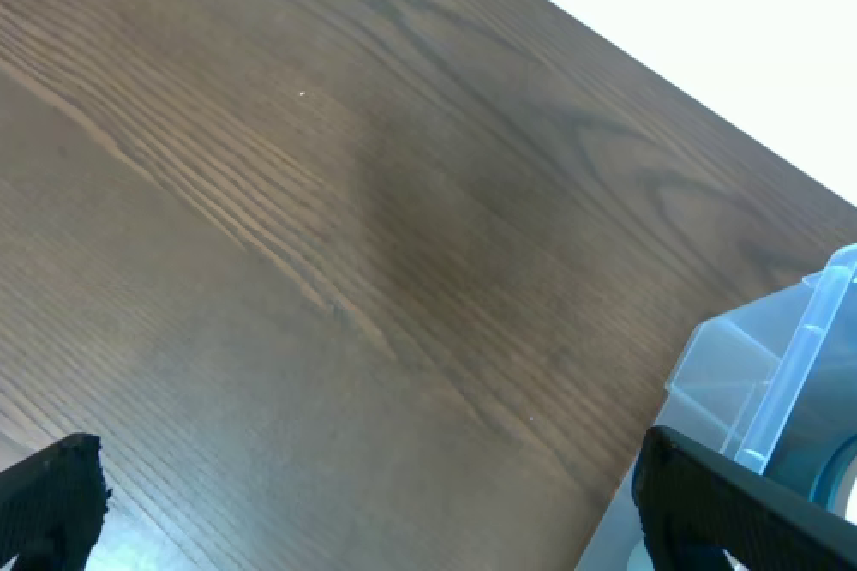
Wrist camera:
sideways alignment to the container at [787, 379] - Right 22.6 centimetres.
